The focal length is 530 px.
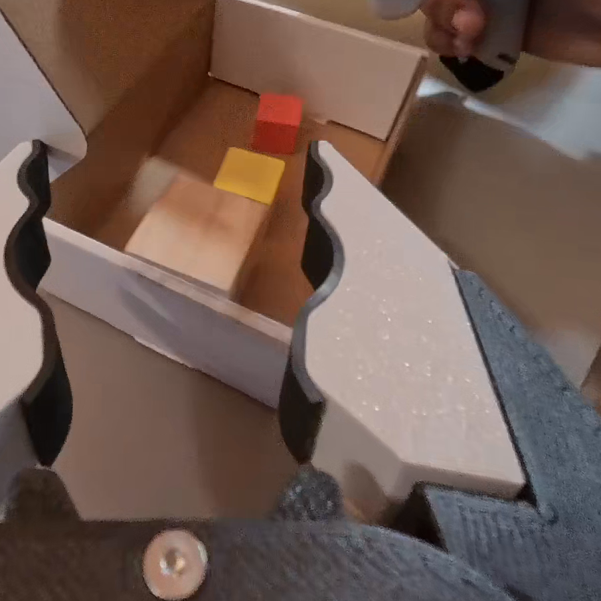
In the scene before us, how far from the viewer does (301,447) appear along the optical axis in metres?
0.087

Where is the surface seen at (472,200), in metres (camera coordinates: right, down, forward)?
(0.076, -0.051, 0.268)

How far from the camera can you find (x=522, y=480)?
73 millimetres

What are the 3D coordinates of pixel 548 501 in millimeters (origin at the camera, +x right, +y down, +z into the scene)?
(26, 20, 72)

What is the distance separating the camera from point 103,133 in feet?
0.610

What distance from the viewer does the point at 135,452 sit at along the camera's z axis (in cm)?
18.6

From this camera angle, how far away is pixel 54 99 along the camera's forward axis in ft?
0.404

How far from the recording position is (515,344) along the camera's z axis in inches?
3.49

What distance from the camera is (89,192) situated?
0.647ft

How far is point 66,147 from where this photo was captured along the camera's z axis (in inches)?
5.46

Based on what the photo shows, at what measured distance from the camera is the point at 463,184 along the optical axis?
27.2 cm

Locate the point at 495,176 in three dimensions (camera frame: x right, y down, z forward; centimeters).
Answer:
(9.0, -6.5, 27.7)
